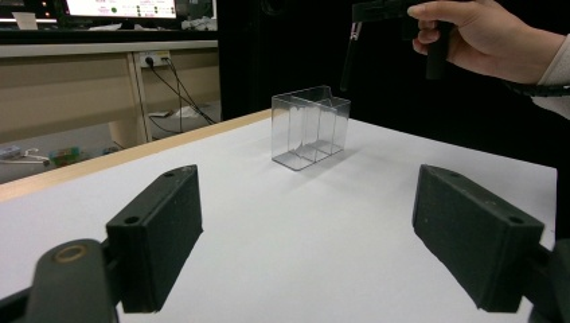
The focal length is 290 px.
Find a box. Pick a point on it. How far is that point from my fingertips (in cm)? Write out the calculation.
Where the fingertips would meet: pixel (309, 180), depth ≈ 11.4 cm
Box: pixel (309, 113), depth ≈ 41.1 cm
Forward = object depth - fingertip depth = 41.1 - 11.4 = 29.7 cm
Right of the fingertips ≈ 2.6 cm
Down from the fingertips ≈ -7.5 cm
Total distance = √(forward² + right² + down²) = √(29.7² + 2.6² + (-7.5)²) = 30.7 cm
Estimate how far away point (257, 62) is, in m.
1.475
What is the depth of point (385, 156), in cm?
49.7
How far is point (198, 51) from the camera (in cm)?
172.2
